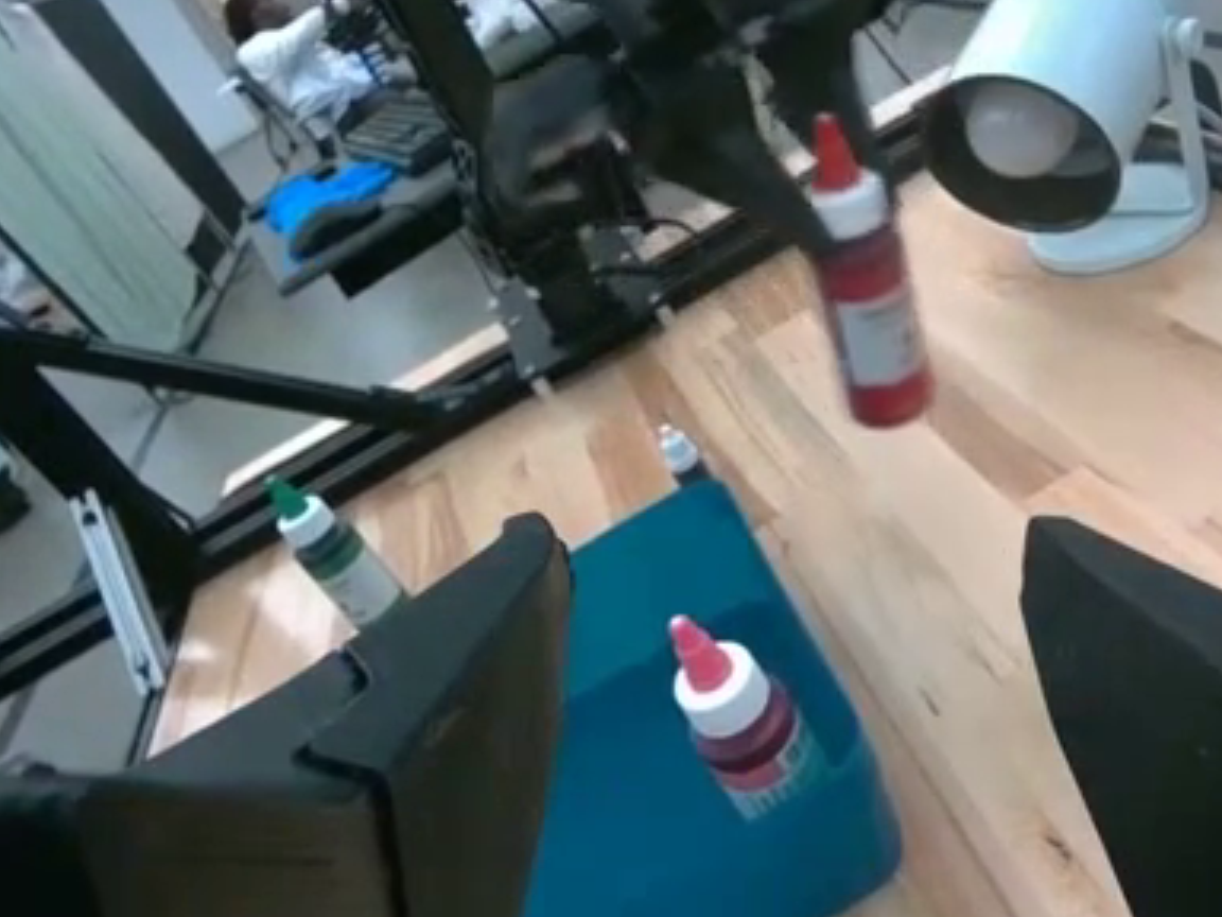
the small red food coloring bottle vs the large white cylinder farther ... large white cylinder
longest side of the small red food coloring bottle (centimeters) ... 12
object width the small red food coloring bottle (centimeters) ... 3
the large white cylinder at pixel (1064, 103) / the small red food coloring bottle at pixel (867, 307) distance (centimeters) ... 21
